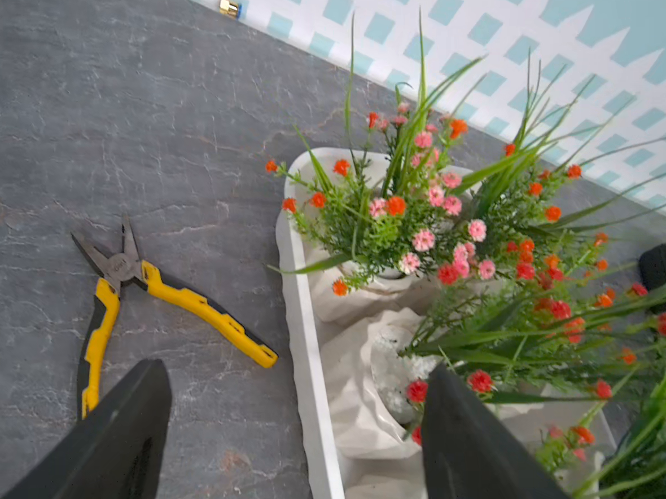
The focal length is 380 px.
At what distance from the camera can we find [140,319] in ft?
0.927

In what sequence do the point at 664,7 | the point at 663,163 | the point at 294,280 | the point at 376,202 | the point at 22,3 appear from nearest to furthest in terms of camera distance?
the point at 376,202 < the point at 294,280 < the point at 22,3 < the point at 664,7 < the point at 663,163

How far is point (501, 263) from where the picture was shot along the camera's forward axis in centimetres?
28.4

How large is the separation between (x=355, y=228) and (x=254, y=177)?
23.4 centimetres

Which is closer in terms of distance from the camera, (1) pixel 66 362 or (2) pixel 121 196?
(1) pixel 66 362

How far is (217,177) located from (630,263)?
0.714m

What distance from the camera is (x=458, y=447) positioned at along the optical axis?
81 millimetres

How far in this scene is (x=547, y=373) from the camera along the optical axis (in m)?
0.262

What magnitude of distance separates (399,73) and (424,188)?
416 millimetres

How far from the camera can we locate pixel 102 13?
41.7cm

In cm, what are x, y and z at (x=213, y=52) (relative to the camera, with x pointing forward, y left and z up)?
(47.1, 15.2, 23.3)

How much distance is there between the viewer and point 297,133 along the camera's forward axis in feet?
1.645

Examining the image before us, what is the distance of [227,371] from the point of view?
294 millimetres

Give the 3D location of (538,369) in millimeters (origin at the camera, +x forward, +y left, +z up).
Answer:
(262, -127, -72)

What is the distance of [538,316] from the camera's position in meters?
0.265

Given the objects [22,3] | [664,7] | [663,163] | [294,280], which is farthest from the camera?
[663,163]

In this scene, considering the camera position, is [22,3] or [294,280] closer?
[294,280]

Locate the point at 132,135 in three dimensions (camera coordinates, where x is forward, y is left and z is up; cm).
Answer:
(38.5, 21.6, 11.6)

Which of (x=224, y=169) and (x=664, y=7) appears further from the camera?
(x=664, y=7)

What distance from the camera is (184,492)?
232 mm

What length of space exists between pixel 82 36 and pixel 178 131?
5.72 inches

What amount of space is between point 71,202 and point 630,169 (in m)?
0.878

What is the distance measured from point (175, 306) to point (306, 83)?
363 mm
